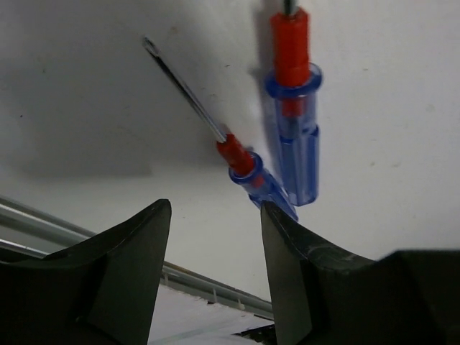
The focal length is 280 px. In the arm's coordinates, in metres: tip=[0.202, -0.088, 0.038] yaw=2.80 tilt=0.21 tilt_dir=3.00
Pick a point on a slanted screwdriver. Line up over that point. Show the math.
Slanted screwdriver: at (248, 169)
Where the gripper would land: (205, 167)
Offset right in the picture ~ 0.022 m
Offset up in the picture ~ 0.011 m
Picture right, in the arm's axes = (cos(yaw), sin(yaw)) = (cos(2.80), sin(2.80)) = (-0.942, 0.335)
Picture up, in the arm's axes = (-sin(yaw), cos(yaw)) = (-0.335, -0.942)
Move = offset right * picture right + offset up * picture up = 0.022 * (-0.942, 0.335) + 0.011 * (-0.335, -0.942) = (-0.024, -0.003) m
New position = tip + move = (0.202, -0.088) + (-0.024, -0.003) = (0.178, -0.091) m
Distance to move = sqrt((-0.024)**2 + (-0.003)**2) = 0.024 m
Lined up before the move (within 0.02 m)? 0.024 >= 0.02, so no
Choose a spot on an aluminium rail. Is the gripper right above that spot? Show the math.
Aluminium rail: at (43, 215)
Where the gripper would land: (205, 167)
Offset right in the picture ~ -0.107 m
Offset up in the picture ~ -0.028 m
Picture right, in the arm's axes = (cos(yaw), sin(yaw)) = (cos(2.80), sin(2.80)) = (-0.942, 0.335)
Picture up, in the arm's axes = (-sin(yaw), cos(yaw)) = (-0.335, -0.942)
Move = offset right * picture right + offset up * picture up = -0.107 * (-0.942, 0.335) + (-0.028) * (-0.335, -0.942) = (0.110, -0.009) m
New position = tip + move = (0.202, -0.088) + (0.110, -0.009) = (0.312, -0.097) m
Distance to move = sqrt(0.110**2 + (-0.009)**2) = 0.110 m
Lined up (within 0.02 m)? 0.110 >= 0.02, so no
